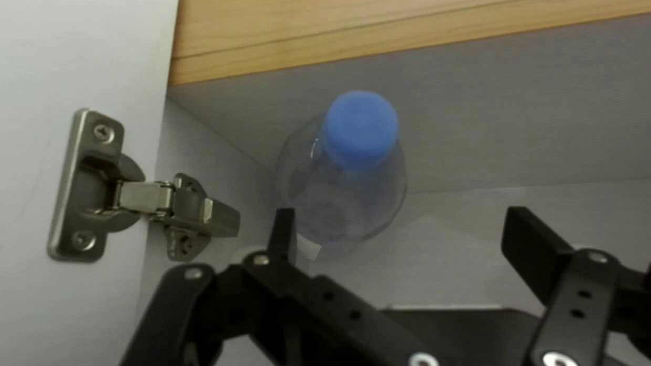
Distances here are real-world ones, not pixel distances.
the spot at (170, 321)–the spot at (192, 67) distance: 15.6 centimeters
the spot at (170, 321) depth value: 8.9 centimeters
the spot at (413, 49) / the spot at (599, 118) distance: 15.1 centimeters
